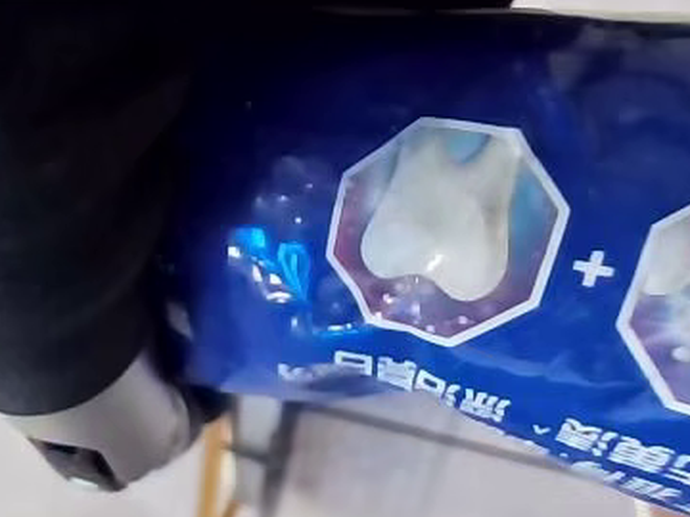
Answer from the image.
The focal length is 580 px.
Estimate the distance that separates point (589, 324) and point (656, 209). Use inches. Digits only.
0.6

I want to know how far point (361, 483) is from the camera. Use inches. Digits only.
19.7

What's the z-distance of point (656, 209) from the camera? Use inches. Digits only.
2.9

